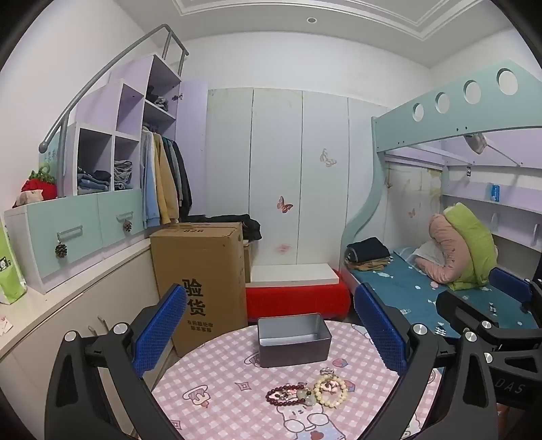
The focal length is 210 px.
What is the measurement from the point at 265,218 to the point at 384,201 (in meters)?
1.047

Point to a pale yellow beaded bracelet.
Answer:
(331, 389)

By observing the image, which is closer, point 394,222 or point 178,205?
point 178,205

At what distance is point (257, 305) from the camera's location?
4.610ft

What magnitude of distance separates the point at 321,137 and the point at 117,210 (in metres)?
1.499

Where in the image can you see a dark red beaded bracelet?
[285, 394]

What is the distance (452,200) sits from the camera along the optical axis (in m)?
1.482

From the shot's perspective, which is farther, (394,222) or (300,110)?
(394,222)

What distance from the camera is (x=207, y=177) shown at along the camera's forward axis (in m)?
1.578

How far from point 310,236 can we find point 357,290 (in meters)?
1.622

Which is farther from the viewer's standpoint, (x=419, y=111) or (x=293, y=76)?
(x=293, y=76)

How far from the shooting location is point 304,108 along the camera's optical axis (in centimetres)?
149.6

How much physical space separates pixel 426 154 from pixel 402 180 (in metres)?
0.415

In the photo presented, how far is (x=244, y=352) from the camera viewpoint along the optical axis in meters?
0.404

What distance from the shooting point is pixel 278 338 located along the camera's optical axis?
17.59 inches

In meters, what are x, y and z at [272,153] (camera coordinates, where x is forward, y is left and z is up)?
(1.566, -0.001, 0.569)

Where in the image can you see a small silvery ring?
(327, 371)

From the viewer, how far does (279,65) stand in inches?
55.43

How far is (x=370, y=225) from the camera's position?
168.7cm

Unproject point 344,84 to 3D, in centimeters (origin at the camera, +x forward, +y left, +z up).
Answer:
(145.5, -63.0, 125.4)
